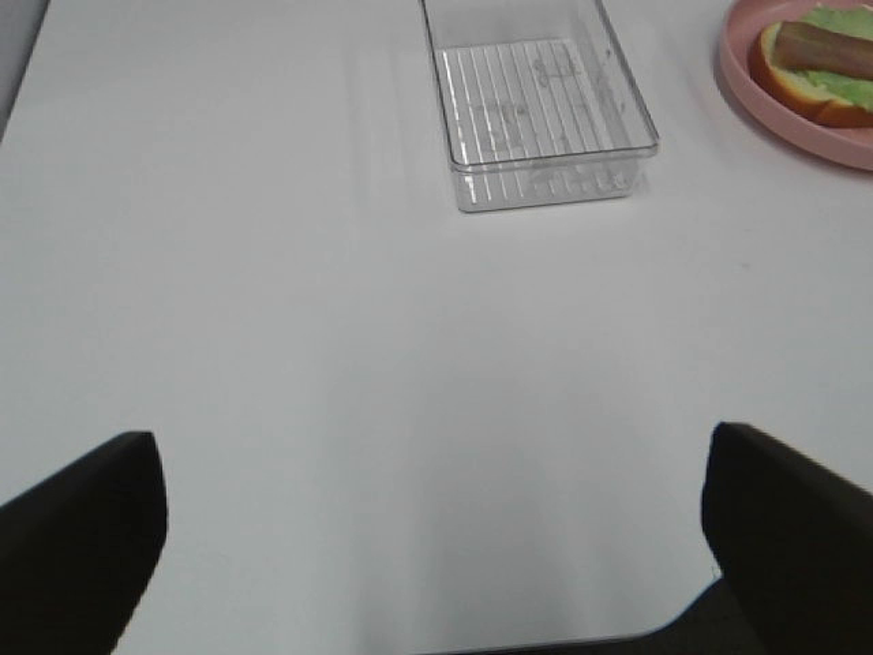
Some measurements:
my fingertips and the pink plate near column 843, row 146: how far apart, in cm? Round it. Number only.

45

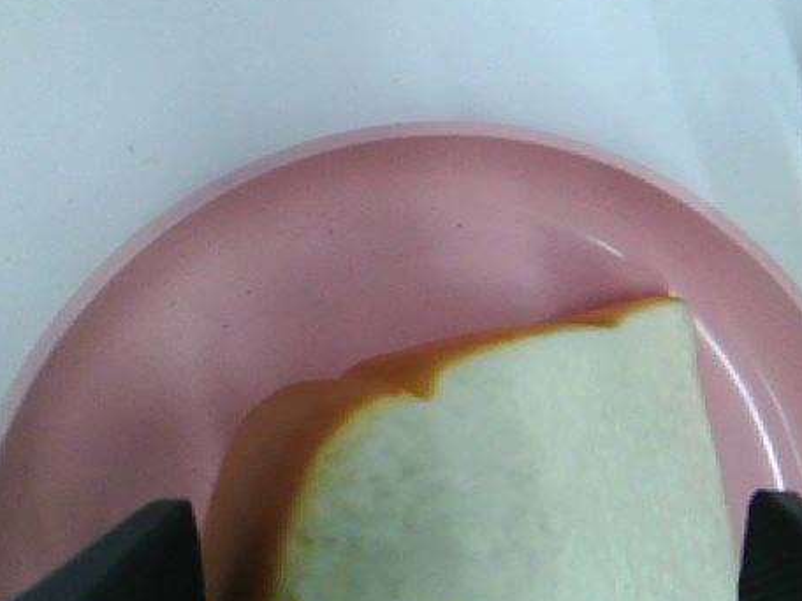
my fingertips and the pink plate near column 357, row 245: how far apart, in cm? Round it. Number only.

11

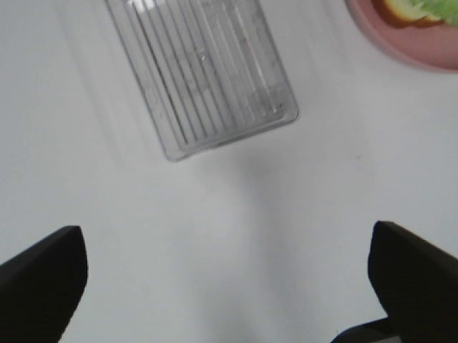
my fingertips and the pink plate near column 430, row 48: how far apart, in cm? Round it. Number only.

33

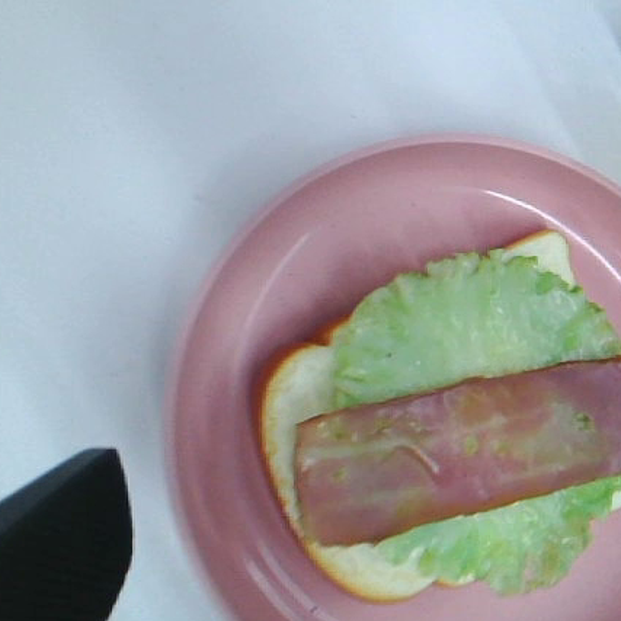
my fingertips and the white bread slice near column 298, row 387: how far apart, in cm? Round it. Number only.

12

